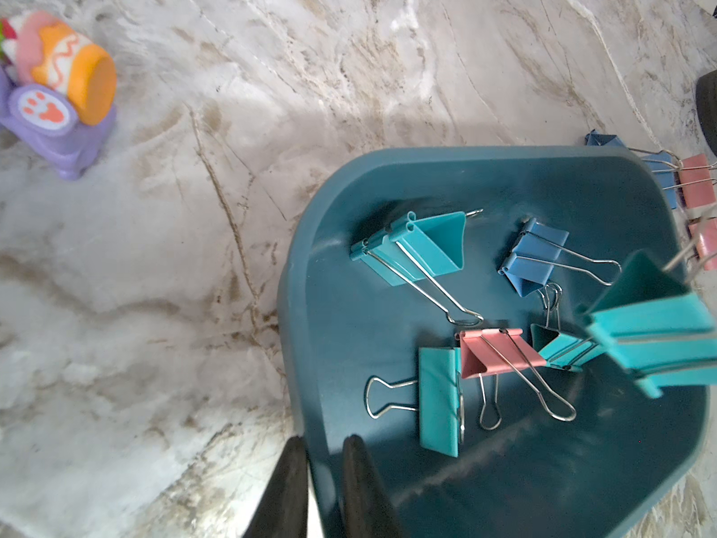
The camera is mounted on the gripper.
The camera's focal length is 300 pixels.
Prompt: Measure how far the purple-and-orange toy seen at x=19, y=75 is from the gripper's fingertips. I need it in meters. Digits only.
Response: 0.145

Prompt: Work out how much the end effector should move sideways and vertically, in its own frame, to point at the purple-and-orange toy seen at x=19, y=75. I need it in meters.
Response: 0.095 left and 0.098 up

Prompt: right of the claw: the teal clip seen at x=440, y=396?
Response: yes

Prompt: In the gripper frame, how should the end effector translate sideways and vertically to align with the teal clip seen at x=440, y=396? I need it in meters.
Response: 0.059 right and 0.036 down

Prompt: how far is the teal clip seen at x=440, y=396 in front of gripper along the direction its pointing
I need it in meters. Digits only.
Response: 0.053

